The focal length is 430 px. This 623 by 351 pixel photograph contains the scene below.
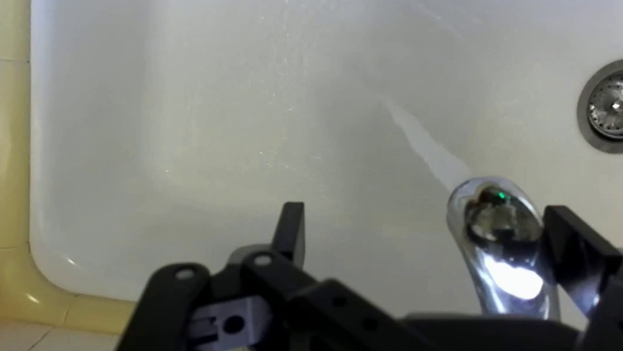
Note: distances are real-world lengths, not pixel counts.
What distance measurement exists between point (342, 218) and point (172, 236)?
19.4 cm

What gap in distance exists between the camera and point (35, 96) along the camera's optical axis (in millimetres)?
356

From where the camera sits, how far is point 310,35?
481 mm

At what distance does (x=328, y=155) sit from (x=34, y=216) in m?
0.291

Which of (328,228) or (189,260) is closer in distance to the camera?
(189,260)

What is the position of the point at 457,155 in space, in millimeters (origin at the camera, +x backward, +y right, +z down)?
(-507, 175, -24)

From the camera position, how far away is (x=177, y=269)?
11.1 centimetres

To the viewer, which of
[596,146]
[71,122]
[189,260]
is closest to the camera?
[71,122]

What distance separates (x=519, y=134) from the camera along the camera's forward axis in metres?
0.499

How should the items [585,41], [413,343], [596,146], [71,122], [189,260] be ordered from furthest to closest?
[596,146], [585,41], [189,260], [71,122], [413,343]

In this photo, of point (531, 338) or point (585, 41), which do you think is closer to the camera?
point (531, 338)

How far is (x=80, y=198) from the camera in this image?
16.36 inches

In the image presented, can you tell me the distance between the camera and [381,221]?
1.722ft

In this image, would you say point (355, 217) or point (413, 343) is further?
point (355, 217)

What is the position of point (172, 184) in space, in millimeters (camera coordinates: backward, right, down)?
(-519, -163, 10)

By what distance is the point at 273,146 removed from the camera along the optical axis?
0.512 meters

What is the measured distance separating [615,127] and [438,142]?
210 mm

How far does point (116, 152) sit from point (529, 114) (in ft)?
1.507

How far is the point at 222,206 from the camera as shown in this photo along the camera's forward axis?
1.714 feet

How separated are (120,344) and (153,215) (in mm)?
415

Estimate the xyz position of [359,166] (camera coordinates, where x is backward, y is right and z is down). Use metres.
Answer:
(-0.514, 0.058, -0.011)

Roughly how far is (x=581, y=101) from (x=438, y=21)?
0.195 metres

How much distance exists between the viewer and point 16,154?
35.8cm
